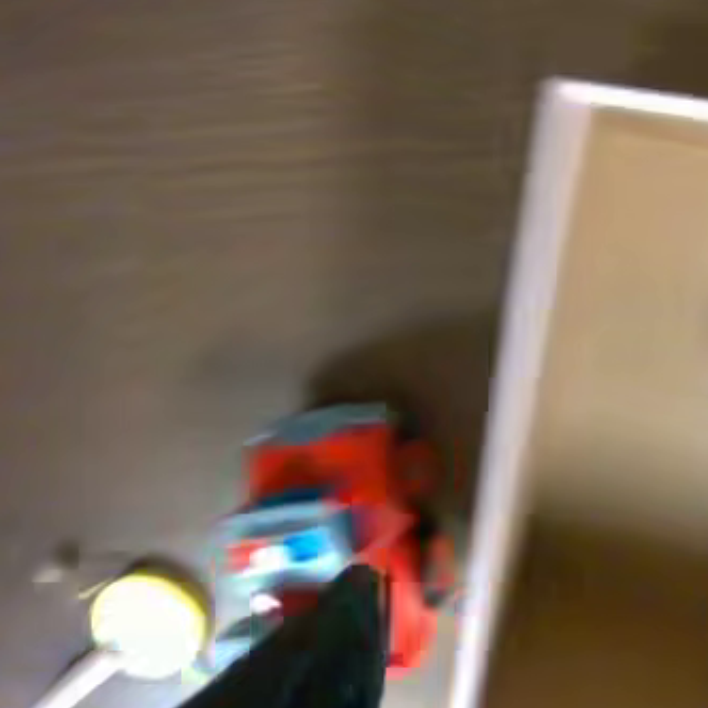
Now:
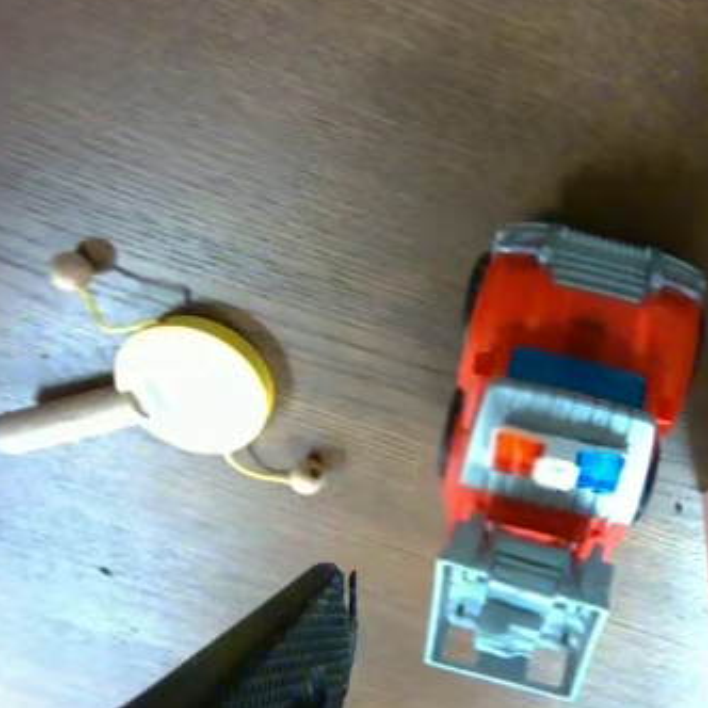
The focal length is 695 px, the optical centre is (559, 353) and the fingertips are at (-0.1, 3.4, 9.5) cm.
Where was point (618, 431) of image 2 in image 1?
[305, 518]
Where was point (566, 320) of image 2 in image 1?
[281, 467]
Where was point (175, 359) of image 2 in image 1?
[126, 605]
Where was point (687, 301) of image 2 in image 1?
[366, 426]
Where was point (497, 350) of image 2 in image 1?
[246, 503]
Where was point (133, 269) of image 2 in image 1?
[91, 552]
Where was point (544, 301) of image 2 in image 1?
[269, 461]
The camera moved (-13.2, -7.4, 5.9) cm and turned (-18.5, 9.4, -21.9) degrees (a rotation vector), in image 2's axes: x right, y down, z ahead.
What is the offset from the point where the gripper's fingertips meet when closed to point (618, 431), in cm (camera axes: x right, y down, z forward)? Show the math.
In image 1: (305, 518)
Lens distortion: small
Without the rotation = (305, 518) rotated by (18.5, -9.4, 21.9) degrees = (165, 161)
Parallax in x = 165 − 618 = -453 px
Pixels from centre = 165 − 559 = -394 px
Depth = (focal length × move right − pixels from centre × move ahead) / parallax = (695 × (-13.2) − (-394) × 5.9) / (-453) = (-9174 − (-2324.6)) / (-453) = -6849.4 / (-453) = 15.1 cm
Right of the camera = (x − centre x) × depth / focal length = (618 − 559) × 15.1 / 695 = 1.3 cm
Down from the camera = (y − centre y) × depth / focal length = (431 − 353) × 15.1 / 695 = 1.7 cm
From the fingertips = (right, down, depth) − fingertips = (1.3, 1.7, 15.1) − (-0.1, 3.4, 9.5) = (1.4, -1.7, 5.6) cm
Is that point where the fingertips would close? no
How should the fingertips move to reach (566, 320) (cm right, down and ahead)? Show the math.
In image 1: (281, 467)
Lens distortion: small
Without the rotation = (281, 467) rotated by (18.5, -9.4, 21.9) degrees = (150, 96)
Parallax in x = 150 − 566 = -416 px
Pixels from centre = 150 − 559 = -409 px
Depth = (focal length × move right − pixels from centre × move ahead) / parallax = (695 × (-13.2) − (-409) × 5.9) / (-416) = (-9174 − (-2413.1)) / (-416) = -6760.9 / (-416) = 16.3 cm
Right of the camera = (x − centre x) × depth / focal length = (566 − 559) × 16.3 / 695 = 0.2 cm
Down from the camera = (y − centre y) × depth / focal length = (320 − 353) × 16.3 / 695 = -0.8 cm
From the fingertips = (right, down, depth) − fingertips = (0.2, -0.8, 16.3) − (-0.1, 3.4, 9.5) = (0.3, -4.2, 6.8) cm
Is that point where the fingertips would close? no
